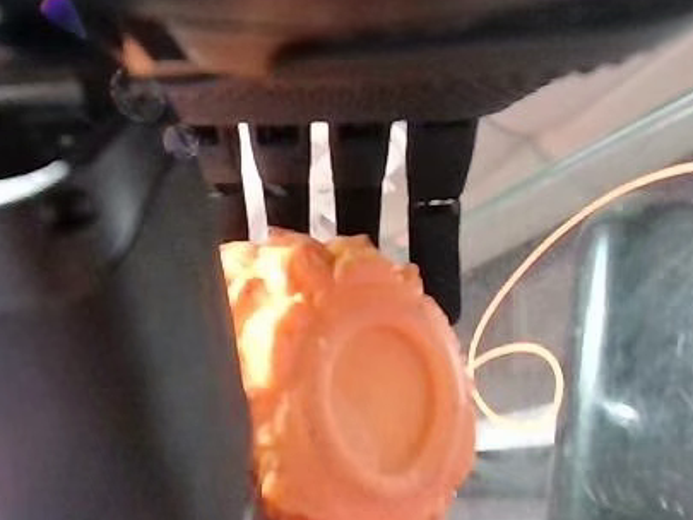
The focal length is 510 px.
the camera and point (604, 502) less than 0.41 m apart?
Yep.
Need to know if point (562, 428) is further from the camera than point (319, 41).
Yep.
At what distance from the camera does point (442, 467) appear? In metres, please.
0.105
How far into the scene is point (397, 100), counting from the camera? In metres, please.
0.079
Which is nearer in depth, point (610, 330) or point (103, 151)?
point (103, 151)
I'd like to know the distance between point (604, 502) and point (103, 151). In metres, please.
0.265
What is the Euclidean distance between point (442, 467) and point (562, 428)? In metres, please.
0.201
